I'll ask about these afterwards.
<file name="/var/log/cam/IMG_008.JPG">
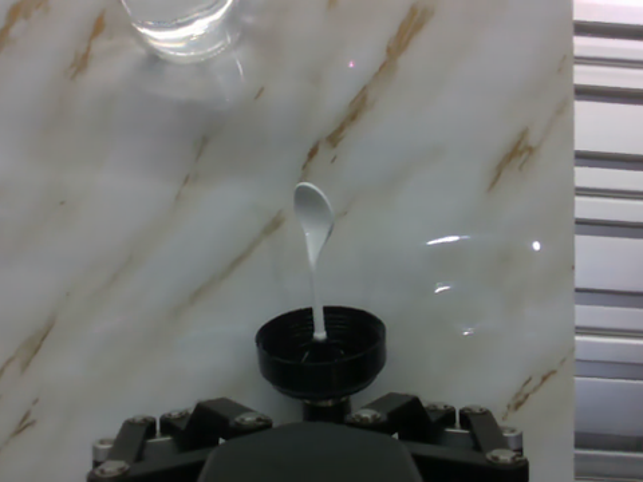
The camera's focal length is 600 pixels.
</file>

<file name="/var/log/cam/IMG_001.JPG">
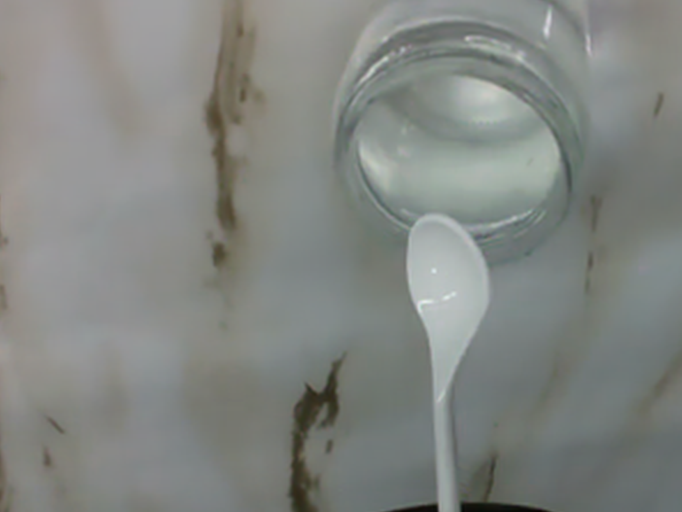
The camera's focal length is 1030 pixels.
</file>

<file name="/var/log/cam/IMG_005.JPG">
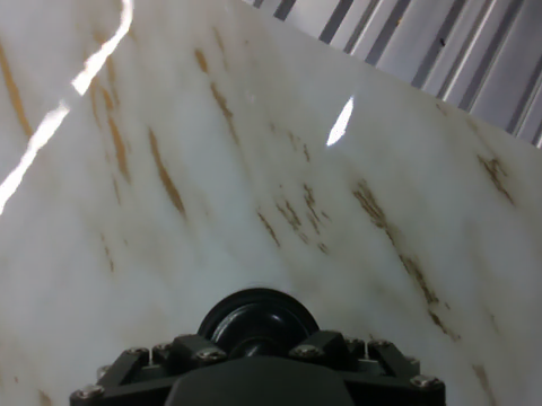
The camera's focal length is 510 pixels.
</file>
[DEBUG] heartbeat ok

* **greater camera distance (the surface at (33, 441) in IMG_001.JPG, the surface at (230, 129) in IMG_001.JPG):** surface at (33, 441) in IMG_001.JPG
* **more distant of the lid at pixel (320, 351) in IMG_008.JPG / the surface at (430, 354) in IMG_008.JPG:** surface at (430, 354) in IMG_008.JPG
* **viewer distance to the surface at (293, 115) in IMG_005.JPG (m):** 0.39
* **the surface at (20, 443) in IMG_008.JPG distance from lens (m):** 0.33
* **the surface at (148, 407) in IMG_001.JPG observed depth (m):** 0.45
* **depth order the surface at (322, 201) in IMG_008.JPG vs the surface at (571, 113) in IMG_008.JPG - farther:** surface at (571, 113) in IMG_008.JPG
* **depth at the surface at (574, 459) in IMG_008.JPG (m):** 0.34
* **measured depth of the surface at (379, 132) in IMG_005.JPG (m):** 0.39
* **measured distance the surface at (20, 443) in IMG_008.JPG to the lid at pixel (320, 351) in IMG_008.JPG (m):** 0.18
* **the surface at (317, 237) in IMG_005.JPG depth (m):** 0.37
